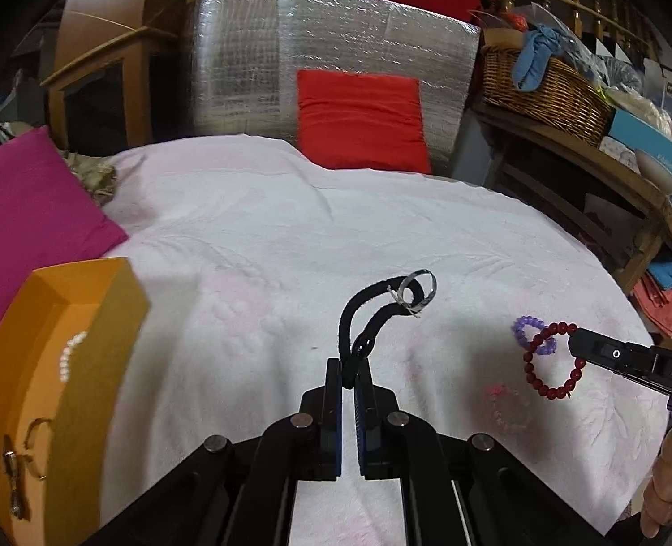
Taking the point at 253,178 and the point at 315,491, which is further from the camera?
the point at 253,178

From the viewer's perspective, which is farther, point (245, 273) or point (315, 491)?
point (245, 273)

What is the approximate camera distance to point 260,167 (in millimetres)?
477

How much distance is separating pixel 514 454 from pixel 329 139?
77.0 cm

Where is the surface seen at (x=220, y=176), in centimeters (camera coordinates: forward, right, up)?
(45.6, -21.2, 18.2)

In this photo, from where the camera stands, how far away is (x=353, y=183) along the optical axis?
1.726 feet

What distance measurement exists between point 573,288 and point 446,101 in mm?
823

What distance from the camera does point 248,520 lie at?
0.122 feet

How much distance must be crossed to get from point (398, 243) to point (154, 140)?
804 millimetres

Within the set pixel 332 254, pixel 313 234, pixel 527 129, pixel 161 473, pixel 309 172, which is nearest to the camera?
pixel 161 473

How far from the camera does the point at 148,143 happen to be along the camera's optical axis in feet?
2.023

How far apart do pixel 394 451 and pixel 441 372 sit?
6.44 inches

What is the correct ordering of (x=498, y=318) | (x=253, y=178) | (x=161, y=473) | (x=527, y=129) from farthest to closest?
(x=527, y=129)
(x=253, y=178)
(x=498, y=318)
(x=161, y=473)

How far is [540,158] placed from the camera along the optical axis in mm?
845

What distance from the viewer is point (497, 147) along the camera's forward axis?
0.958 meters

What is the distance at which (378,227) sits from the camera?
38.7 cm

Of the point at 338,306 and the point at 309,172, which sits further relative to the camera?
the point at 309,172

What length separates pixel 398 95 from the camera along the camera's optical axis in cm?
74.5

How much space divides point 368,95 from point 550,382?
862 millimetres

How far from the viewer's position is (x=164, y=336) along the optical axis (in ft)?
0.695

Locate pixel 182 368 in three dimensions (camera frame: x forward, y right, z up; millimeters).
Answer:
(190, -127, -75)

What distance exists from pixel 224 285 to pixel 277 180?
262 mm

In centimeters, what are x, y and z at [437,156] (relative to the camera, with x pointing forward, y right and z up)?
(97.4, 39.7, 46.8)
